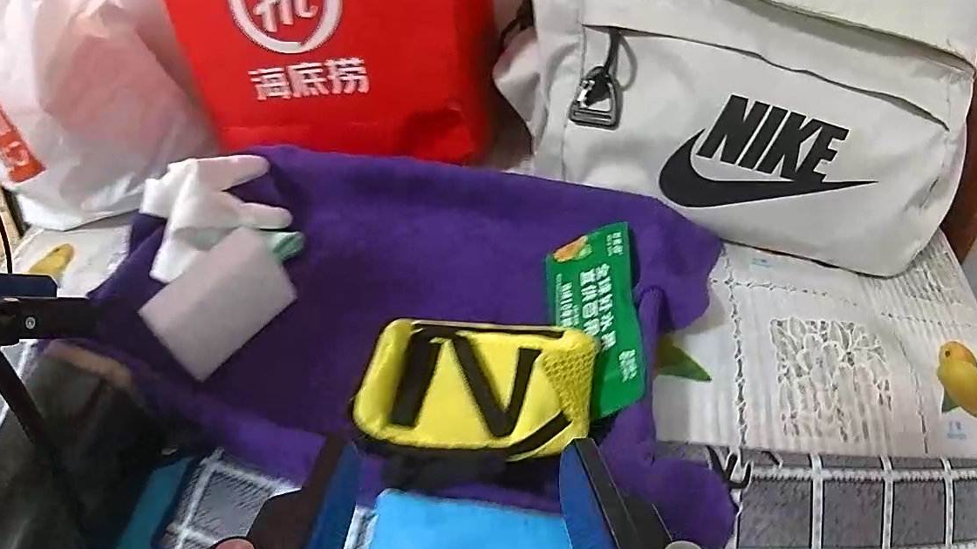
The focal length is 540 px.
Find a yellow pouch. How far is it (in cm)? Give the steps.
Location: (508, 391)
Edge pixels: (363, 378), (590, 399)
Apparent size = sqrt((590 - 363)^2 + (399 - 378)^2) = 228 px
True size: about 10.0 cm
Distance from the camera = focal length * true size / apparent size = 540 * 10.0 / 228 = 23.7 cm
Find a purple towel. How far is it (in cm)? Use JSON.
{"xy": [406, 238], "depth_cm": 35.1}
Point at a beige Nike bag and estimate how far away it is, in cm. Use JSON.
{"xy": [795, 108], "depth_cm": 25.4}
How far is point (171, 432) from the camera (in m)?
0.258
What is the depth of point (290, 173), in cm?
38.3
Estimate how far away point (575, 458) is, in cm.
11.2
